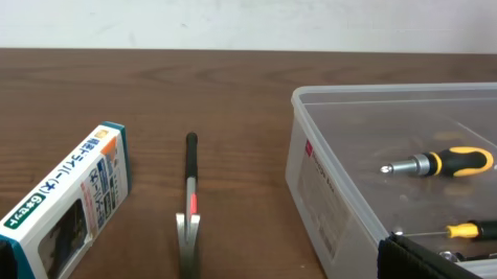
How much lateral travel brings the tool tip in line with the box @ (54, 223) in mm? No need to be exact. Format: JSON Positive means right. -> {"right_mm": -99}
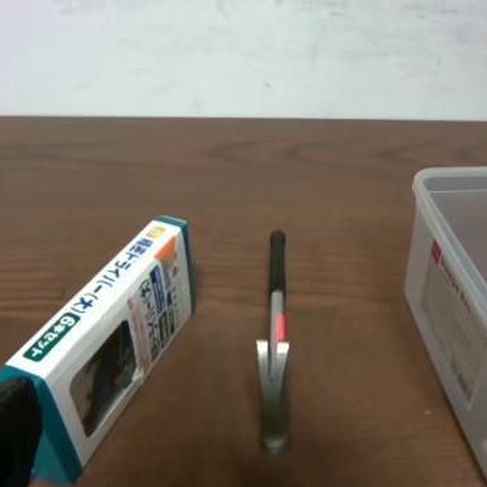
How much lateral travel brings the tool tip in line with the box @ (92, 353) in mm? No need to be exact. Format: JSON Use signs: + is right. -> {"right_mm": -99}
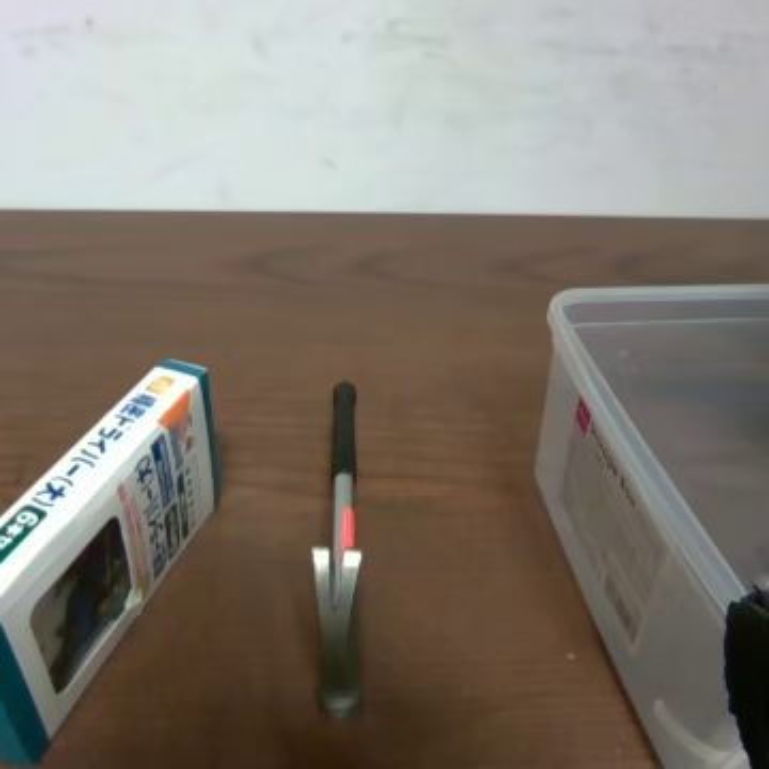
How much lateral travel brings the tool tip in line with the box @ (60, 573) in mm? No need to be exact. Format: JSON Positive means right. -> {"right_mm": -100}
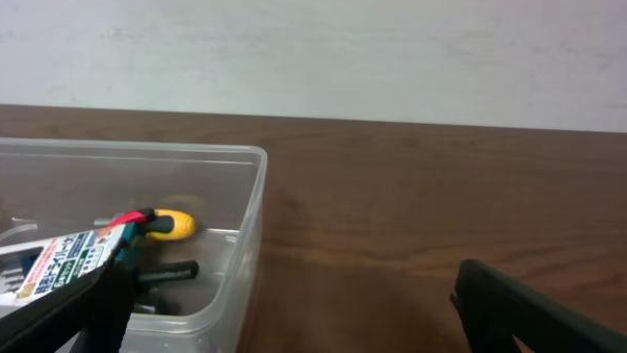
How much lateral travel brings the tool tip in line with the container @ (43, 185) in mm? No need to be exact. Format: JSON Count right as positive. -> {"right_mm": -262}
